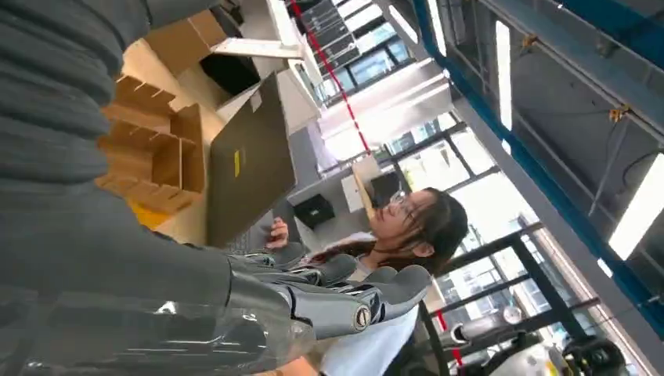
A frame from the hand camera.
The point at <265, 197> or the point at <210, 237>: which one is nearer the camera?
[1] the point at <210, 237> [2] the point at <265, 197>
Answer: 2
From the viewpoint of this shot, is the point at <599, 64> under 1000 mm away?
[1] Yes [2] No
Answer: 2
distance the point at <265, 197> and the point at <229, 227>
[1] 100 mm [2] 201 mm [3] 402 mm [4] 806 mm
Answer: 1
